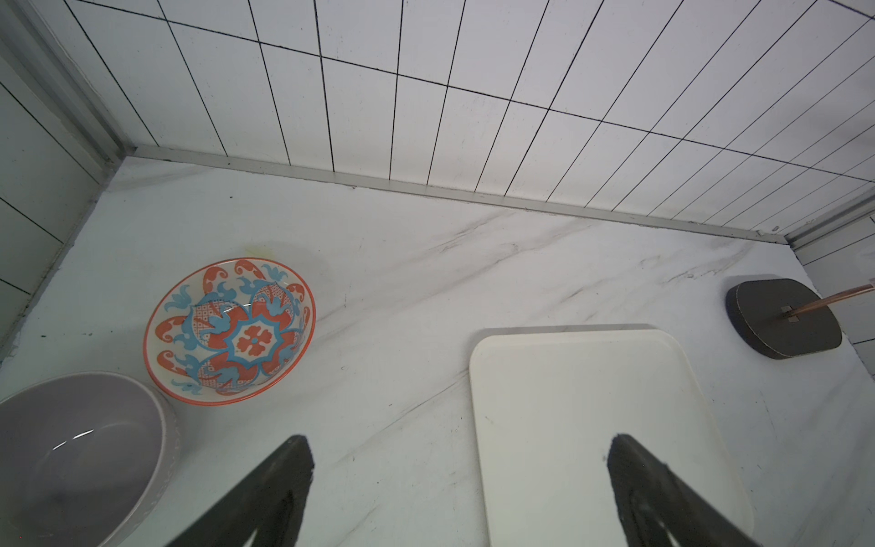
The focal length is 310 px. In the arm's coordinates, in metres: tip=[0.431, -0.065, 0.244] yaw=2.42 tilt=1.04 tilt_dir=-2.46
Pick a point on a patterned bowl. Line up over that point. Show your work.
Patterned bowl: pixel (231, 331)
Spot straight below the gripper: (387, 465)
Offset right in the picture ≈ -0.156 m
Offset up in the picture ≈ 0.101 m
Picture right, in the arm's axes = (cos(yaw), sin(yaw)) = (cos(2.42), sin(2.42)) = (-0.751, 0.661)
Picture up, in the arm's axes = (-sin(yaw), cos(yaw)) = (-0.661, -0.751)
Move = offset right × picture right + offset up × picture up = -0.156 × (-0.751, 0.661) + 0.101 × (-0.661, -0.751) = (0.050, -0.179) m
Target = tip + move = (0.431, -0.065) + (0.050, -0.179) = (0.481, -0.244) m
Length of the move = √(0.050² + (-0.179)²) = 0.186 m
Lined up before the move (within 0.02 m)? 0.186 ≥ 0.02, so no
